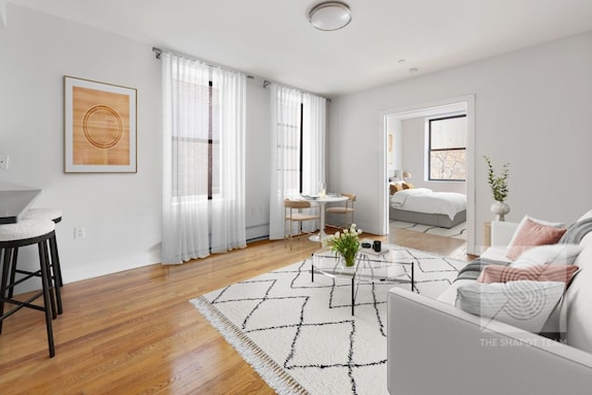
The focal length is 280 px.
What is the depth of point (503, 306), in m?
0.974
